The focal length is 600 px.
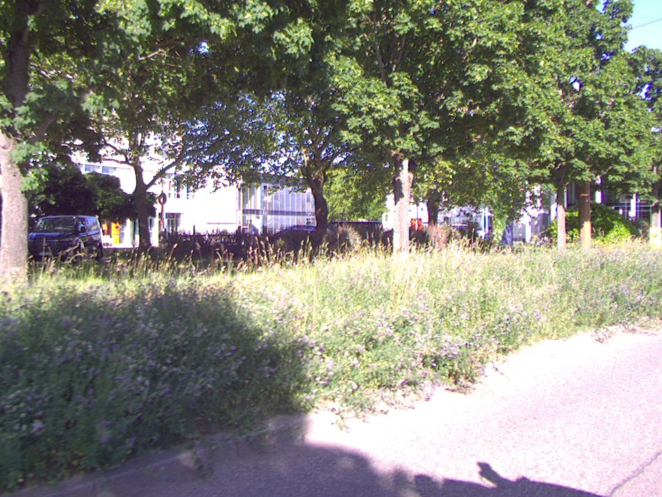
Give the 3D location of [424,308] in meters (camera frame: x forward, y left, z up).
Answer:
(6.82, -0.98, -0.62)

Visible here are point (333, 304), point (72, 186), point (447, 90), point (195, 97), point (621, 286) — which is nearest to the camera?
point (333, 304)

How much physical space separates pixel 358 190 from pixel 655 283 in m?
30.0

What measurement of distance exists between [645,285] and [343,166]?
30.4 meters

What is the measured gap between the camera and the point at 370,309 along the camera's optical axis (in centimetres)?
700

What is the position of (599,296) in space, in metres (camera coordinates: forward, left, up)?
(8.96, -3.61, -0.62)

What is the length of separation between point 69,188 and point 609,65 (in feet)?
82.8

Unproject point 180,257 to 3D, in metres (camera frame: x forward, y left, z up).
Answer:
(24.26, 6.24, -0.36)

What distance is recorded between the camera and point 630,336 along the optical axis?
865cm

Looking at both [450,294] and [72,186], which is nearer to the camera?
[450,294]

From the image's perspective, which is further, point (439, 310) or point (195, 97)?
point (195, 97)

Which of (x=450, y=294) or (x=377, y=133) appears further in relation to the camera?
(x=377, y=133)

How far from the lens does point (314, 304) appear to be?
6.30 metres

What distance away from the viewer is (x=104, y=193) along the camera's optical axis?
1422 inches

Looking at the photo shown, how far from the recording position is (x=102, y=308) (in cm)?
574

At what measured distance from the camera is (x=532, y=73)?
701 inches

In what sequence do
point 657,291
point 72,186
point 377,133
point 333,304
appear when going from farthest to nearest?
point 72,186, point 377,133, point 657,291, point 333,304

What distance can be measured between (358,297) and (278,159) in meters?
31.0

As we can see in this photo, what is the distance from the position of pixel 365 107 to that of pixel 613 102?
15.0 m

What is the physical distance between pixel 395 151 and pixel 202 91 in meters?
6.92

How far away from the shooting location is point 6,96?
10038 mm

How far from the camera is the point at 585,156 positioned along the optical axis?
25.8m

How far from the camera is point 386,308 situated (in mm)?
6839
